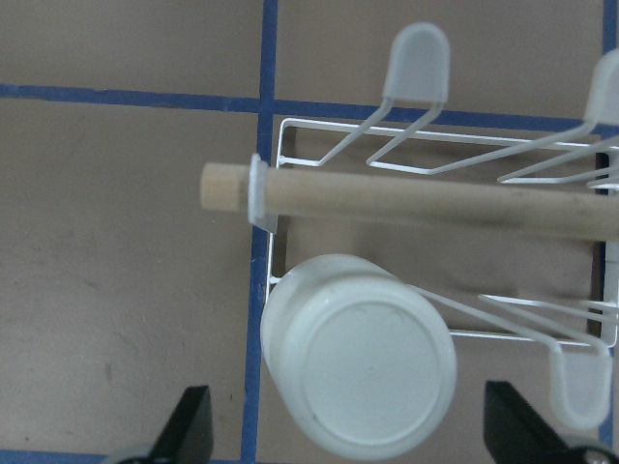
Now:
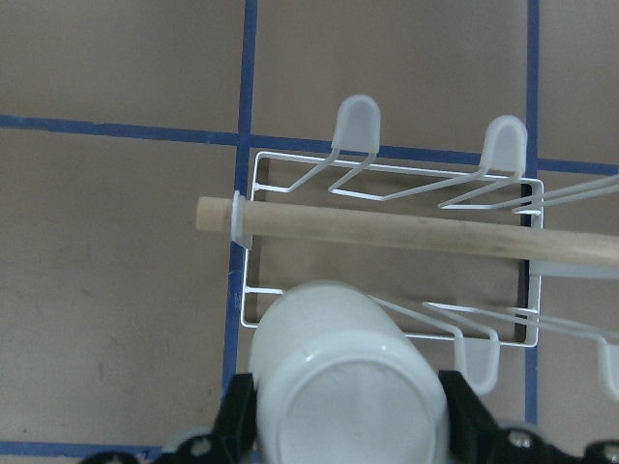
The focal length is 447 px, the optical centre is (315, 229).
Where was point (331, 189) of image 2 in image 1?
[369, 162]
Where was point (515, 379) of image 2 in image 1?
hidden
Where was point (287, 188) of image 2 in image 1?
[317, 161]
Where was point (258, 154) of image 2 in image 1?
[283, 121]
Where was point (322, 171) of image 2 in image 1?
[358, 140]
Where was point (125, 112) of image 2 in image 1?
[129, 76]
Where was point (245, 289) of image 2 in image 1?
[269, 279]
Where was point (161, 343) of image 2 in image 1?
[175, 341]
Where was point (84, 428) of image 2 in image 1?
[92, 436]
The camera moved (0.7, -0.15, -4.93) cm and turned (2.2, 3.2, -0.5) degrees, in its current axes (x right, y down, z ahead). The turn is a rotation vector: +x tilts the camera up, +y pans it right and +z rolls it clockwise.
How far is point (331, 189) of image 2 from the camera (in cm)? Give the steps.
In image 1: (369, 162)
Lens distortion: small
Without the rotation = (369, 162) rotated by (-2.2, -3.2, 0.5) degrees = (344, 180)
Shift in x = 344 - 331 = 13 px
Pixels from centre = 344 - 315 = 29 px
Depth = (focal length * move right - pixels from centre * move ahead) / shift = (447 * 0.7 - 29 * (-4.93)) / 13 = (312.9 - (-142.97)) / 13 = 455.87 / 13 = 35.1 cm
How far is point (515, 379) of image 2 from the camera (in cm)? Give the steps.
In image 1: hidden, so can't triangulate
Depth by eye ~ 35.0 cm
